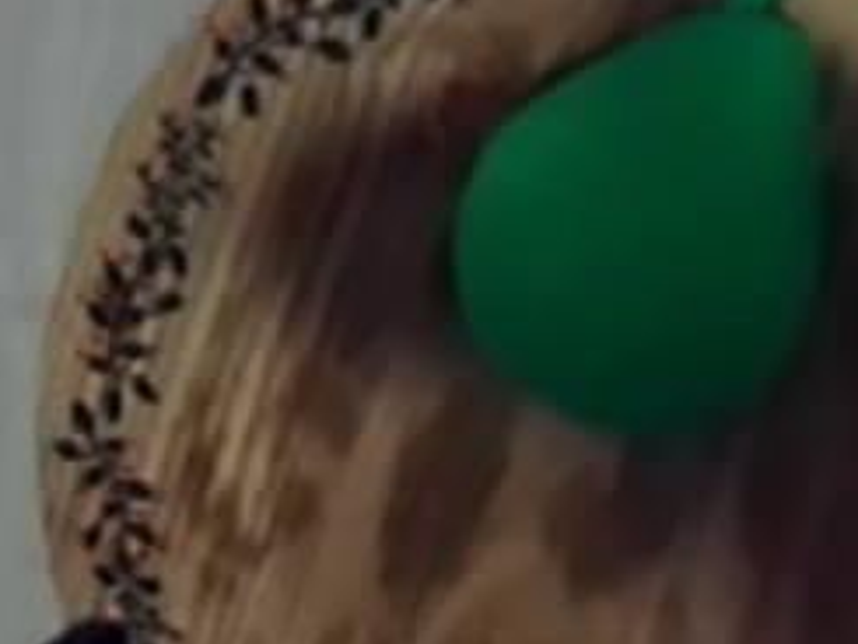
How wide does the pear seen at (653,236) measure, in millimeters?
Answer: roughly 68 millimeters
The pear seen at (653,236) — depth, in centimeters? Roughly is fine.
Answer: roughly 23 centimeters
